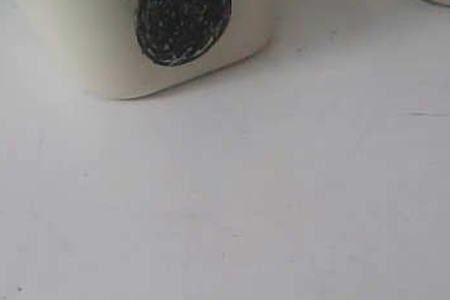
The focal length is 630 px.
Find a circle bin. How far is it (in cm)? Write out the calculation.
Location: (174, 32)
Edges: (34, 26), (271, 26)
Span in the image = 271 - 34 = 237 px
Physical span ≈ 16.1 cm
Distance from the camera = focal length * physical span / span in the image = 630 * 16.1 / 237 = 42.8 cm
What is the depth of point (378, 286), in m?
0.29
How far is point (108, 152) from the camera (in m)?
0.39
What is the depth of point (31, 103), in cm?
44.2
